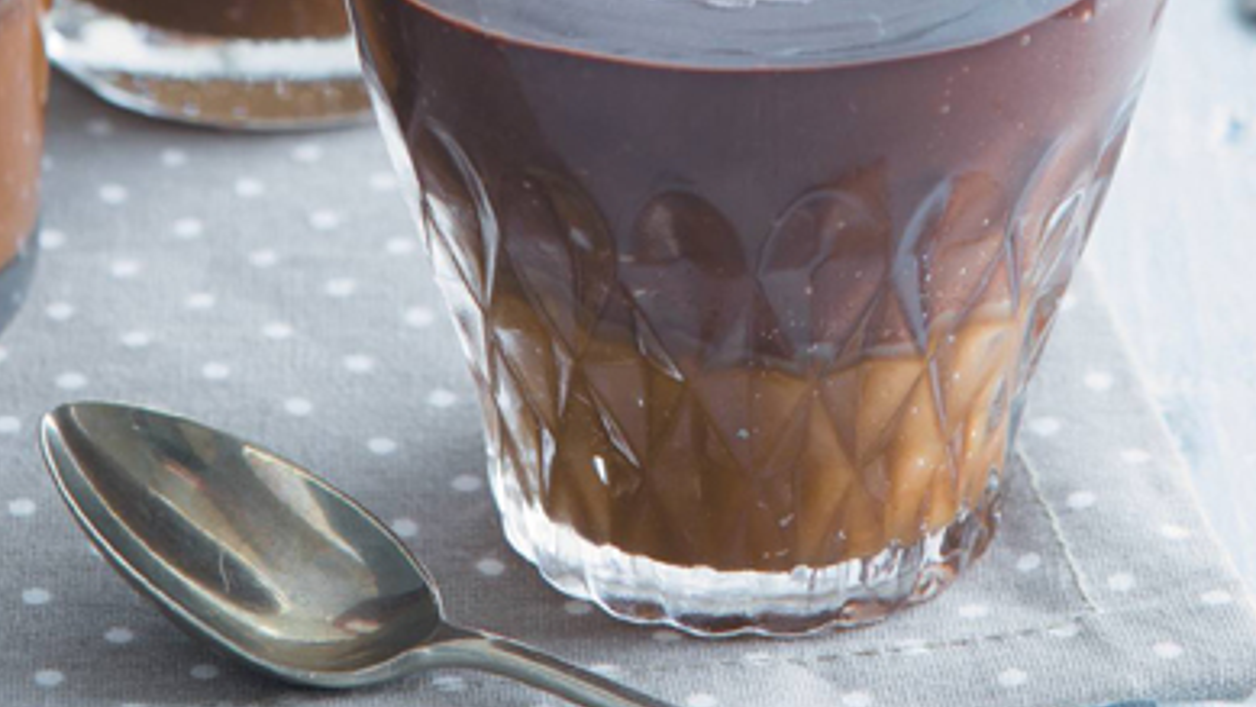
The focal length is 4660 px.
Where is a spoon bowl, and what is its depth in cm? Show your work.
Pixel: (243, 547)
Endpoints: (43, 424), (418, 650)
Apparent size = √((418 - 43)² + (650 - 424)²) = 438 px
Actual size ≈ 4.0 cm
Distance = focal length · actual size / apparent size = 4660 · 4.0 / 438 = 42.6 cm
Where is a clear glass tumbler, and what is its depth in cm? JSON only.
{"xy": [753, 130], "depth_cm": 39.8}
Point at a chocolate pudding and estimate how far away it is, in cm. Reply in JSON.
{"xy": [734, 192], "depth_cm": 40.1}
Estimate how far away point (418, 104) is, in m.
0.418
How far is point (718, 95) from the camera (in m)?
0.396
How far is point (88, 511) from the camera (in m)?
0.425
